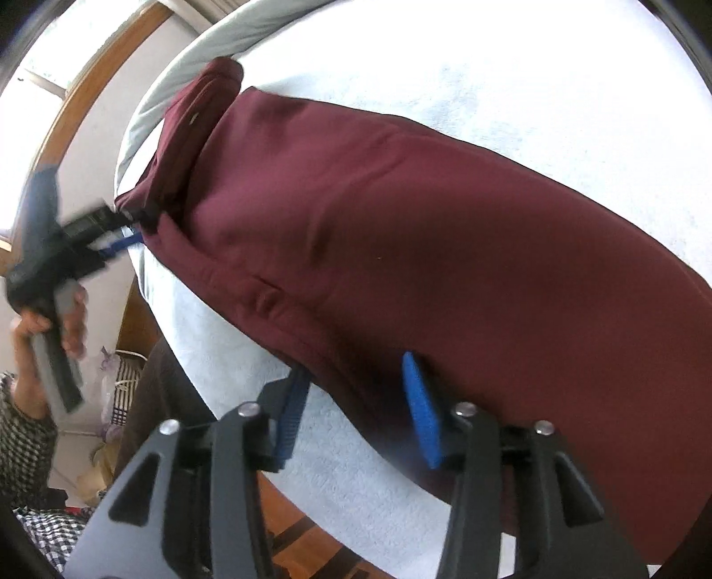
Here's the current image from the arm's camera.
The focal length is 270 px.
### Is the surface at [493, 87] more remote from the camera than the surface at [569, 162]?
Yes

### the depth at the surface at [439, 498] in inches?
Approximately 4.1 in

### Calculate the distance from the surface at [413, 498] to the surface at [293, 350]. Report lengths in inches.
Approximately 4.0 in

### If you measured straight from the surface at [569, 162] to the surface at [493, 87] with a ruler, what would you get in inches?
Approximately 3.6 in

